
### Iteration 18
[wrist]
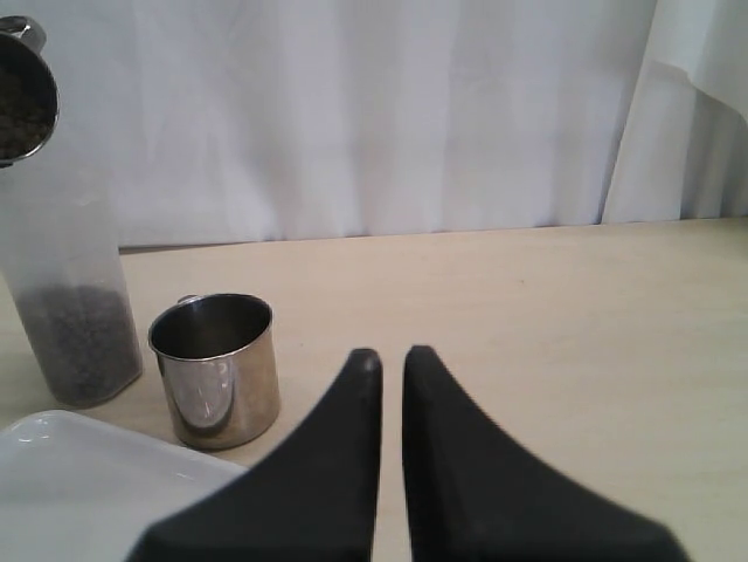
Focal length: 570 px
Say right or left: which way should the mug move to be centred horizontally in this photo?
Right
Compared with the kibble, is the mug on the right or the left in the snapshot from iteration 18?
Right

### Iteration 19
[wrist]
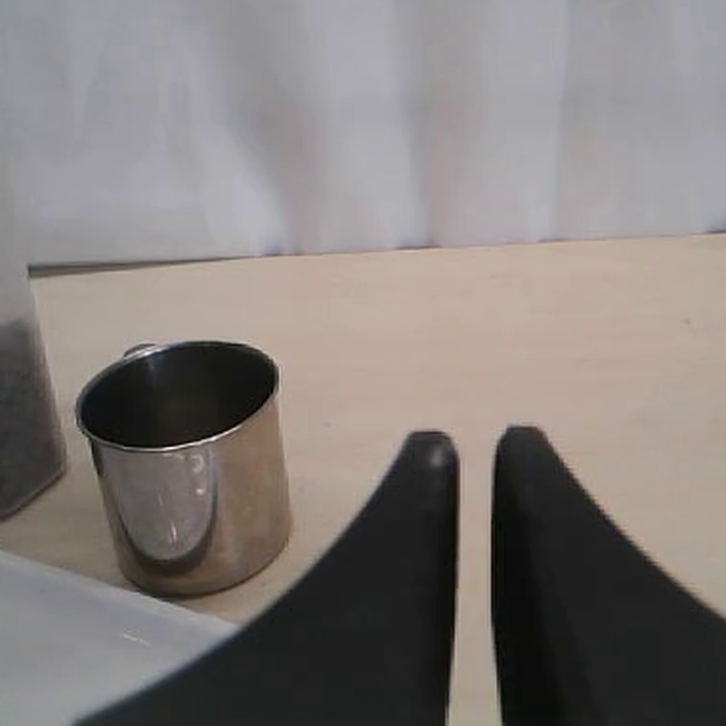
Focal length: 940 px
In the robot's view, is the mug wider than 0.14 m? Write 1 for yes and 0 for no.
0
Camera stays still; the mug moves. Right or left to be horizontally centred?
Right
